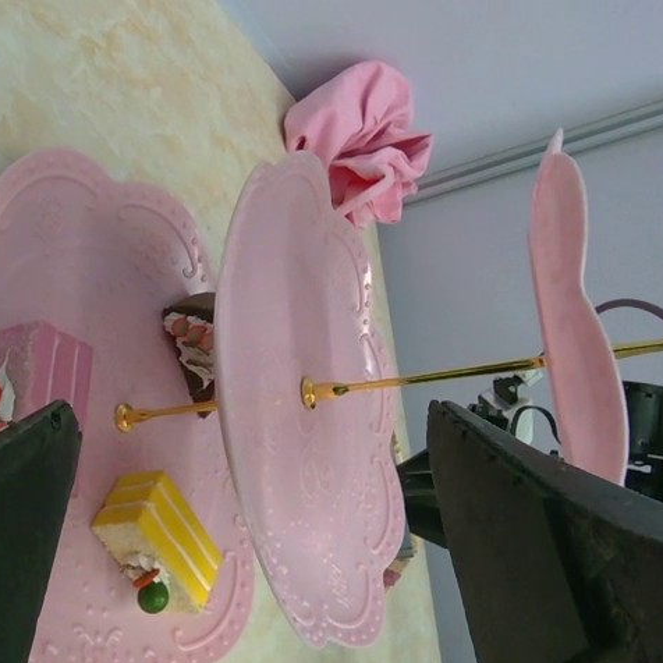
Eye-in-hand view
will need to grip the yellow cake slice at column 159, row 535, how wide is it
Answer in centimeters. Close to 4.1 cm.
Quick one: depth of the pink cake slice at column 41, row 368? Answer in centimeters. The depth is 23.0 cm.
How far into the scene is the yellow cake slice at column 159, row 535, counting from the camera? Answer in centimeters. 26.7 cm, roughly.
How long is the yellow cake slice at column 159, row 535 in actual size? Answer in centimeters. Roughly 7.3 cm.
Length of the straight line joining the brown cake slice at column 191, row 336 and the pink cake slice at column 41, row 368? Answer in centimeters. That's roughly 12.4 cm.
